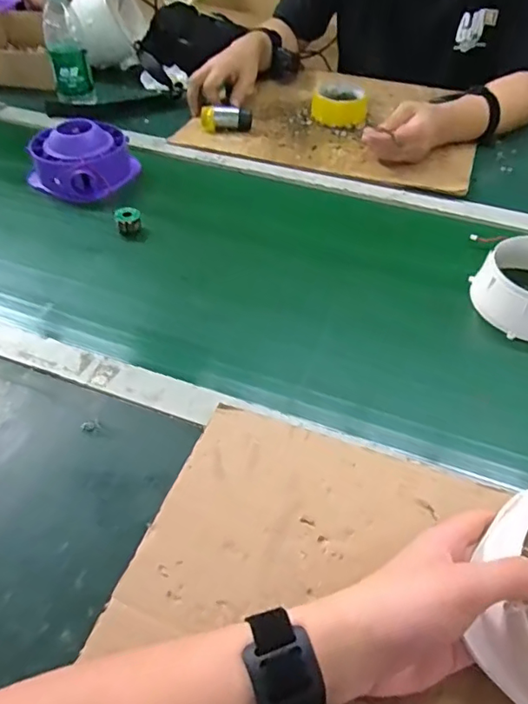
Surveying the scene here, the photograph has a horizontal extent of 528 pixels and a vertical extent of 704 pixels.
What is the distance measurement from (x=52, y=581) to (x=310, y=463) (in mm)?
204

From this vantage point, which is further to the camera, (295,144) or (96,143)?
(295,144)

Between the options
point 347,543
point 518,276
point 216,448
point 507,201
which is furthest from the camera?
point 507,201

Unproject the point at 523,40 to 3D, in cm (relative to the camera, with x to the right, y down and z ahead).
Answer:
(44.2, -53.0, 91.2)

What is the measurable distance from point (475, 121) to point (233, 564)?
76.6 centimetres

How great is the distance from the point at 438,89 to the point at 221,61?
407 mm

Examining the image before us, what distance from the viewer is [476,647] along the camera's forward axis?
0.31 m

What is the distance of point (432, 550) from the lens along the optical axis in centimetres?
32.2

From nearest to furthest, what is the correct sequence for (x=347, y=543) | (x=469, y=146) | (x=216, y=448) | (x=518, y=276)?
1. (x=347, y=543)
2. (x=216, y=448)
3. (x=518, y=276)
4. (x=469, y=146)

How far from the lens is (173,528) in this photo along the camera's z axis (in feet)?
1.28

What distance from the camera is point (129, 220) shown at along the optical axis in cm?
68.9

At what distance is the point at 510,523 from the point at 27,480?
35.0 centimetres

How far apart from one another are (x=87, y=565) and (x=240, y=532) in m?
0.11

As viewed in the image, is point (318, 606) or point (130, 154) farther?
point (130, 154)

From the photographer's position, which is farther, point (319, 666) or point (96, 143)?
point (96, 143)

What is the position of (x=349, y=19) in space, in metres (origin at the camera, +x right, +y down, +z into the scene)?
(0.171, -0.663, 1.069)

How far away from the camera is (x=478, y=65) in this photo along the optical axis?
96.5 cm

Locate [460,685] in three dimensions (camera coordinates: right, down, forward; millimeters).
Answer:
(121, 205, 330)

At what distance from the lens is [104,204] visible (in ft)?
2.62

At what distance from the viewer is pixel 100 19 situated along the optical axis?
0.99 m

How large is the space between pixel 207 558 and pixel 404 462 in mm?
172

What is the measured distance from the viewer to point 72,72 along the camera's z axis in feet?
3.03

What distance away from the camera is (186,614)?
1.140 ft
